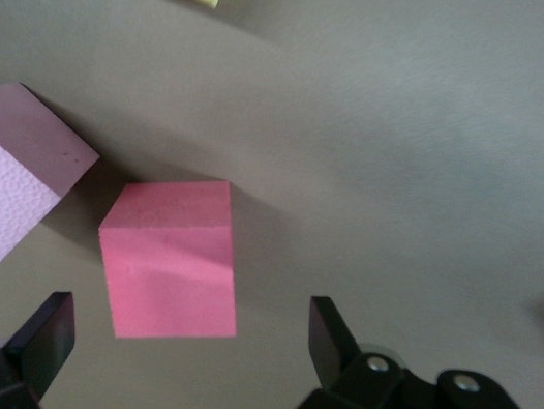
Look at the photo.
### Drag the pink foam cube at x=164, y=233 horizontally toward the nearest side edge of the frame. Which of its sides is at the back, right or left?
Options: right | left
right

### If I flick the pink foam cube at x=164, y=233 sideways toward whichever left-or-right border of the image is farthest, does it go right or left?
Options: right | left
right

